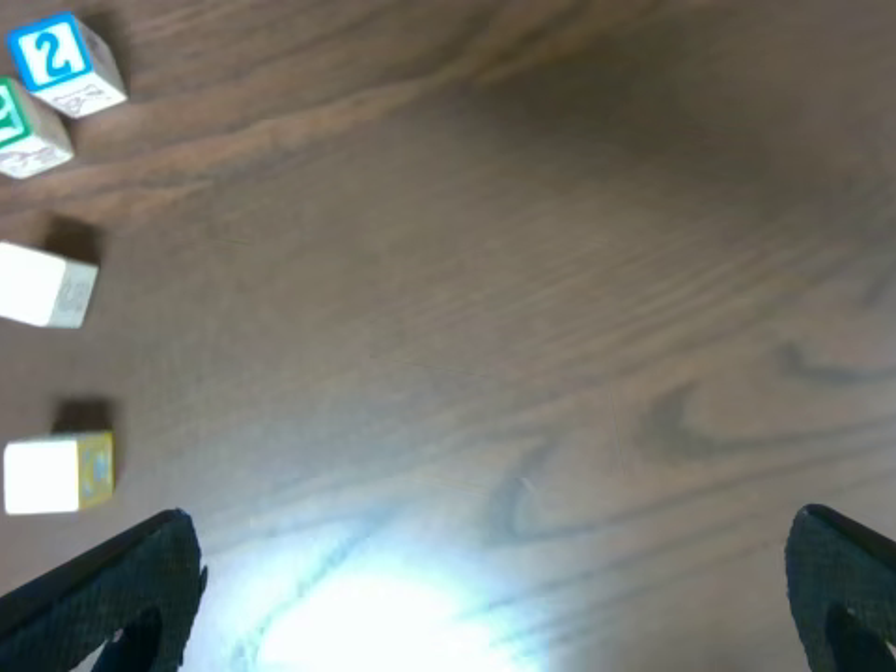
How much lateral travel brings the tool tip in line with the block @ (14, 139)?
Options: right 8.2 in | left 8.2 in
left 8.2 in
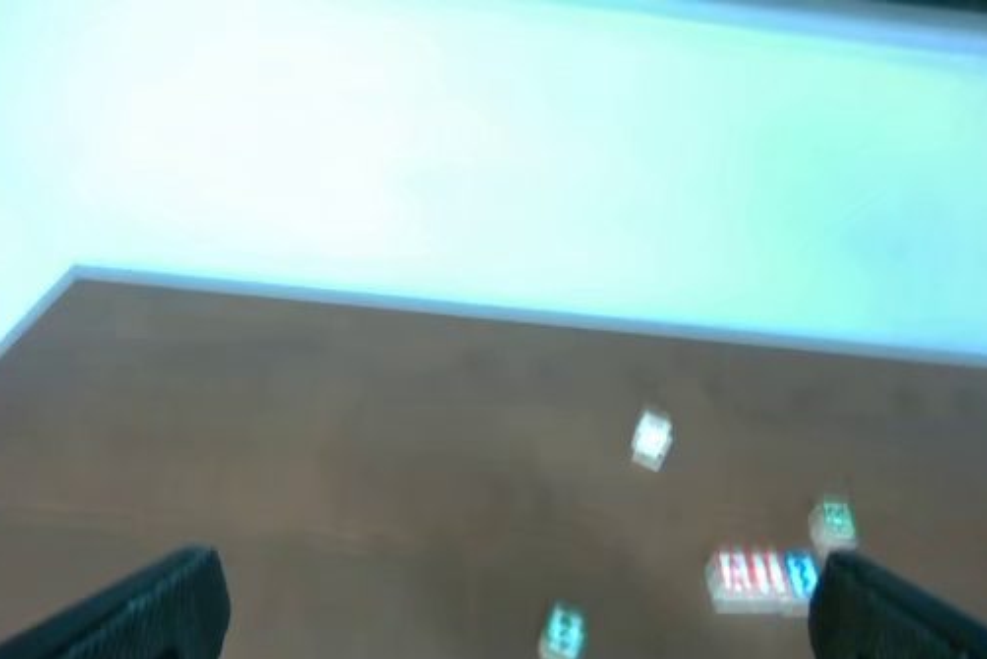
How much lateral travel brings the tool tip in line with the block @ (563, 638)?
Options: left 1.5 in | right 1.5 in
right 1.5 in
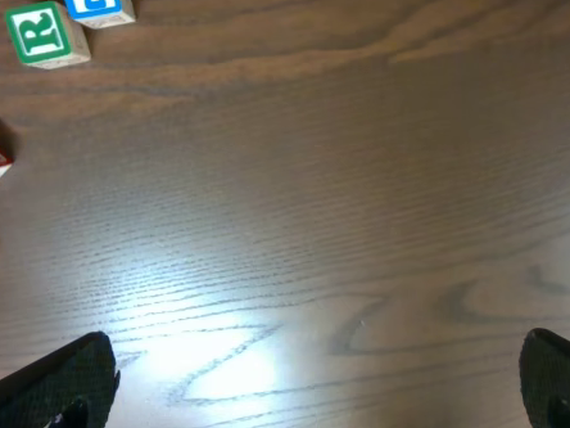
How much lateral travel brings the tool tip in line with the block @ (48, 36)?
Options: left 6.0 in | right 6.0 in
left 6.0 in
